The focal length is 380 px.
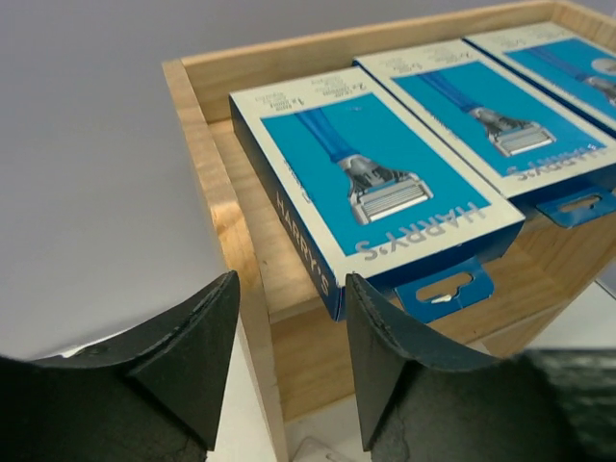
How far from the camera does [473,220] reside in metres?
0.198

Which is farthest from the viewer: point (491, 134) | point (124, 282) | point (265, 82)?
point (124, 282)

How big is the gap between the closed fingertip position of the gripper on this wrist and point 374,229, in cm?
6.4

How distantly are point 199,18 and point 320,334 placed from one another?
0.345 metres

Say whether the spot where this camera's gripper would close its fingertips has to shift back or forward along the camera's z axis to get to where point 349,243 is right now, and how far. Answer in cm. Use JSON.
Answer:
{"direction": "forward", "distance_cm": 3.9}

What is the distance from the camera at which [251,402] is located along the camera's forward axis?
57.8cm

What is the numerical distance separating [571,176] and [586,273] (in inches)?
10.73

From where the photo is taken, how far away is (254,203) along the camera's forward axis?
0.254 m

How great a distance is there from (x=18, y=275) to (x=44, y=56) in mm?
300

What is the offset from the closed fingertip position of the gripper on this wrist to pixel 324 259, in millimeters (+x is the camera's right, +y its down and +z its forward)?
(14, -6, 32)

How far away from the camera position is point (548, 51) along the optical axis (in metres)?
0.335

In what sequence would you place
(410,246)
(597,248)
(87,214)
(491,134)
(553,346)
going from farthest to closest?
1. (553,346)
2. (87,214)
3. (597,248)
4. (491,134)
5. (410,246)

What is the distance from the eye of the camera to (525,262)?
0.491 m

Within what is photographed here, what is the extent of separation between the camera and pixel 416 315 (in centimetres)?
18.2

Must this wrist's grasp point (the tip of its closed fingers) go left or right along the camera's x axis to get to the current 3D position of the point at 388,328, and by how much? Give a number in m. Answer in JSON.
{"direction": "right", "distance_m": 0.024}

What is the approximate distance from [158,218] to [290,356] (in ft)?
0.872

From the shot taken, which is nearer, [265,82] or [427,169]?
[427,169]

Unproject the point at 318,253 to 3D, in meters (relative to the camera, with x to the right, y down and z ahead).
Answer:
(0.006, 0.009, 0.187)

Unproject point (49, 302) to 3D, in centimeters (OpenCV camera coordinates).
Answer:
(-37.2, 9.8, 54.4)

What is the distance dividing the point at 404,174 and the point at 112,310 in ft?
1.849

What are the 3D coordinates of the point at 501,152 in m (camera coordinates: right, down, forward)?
(0.125, -0.053, 0.239)

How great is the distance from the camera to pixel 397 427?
0.065 meters

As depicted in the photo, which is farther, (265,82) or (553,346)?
(553,346)

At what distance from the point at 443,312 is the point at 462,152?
0.109m

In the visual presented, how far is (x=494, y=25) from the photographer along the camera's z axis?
0.361 metres

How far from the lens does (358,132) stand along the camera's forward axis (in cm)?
25.2

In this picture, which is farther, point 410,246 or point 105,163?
point 105,163
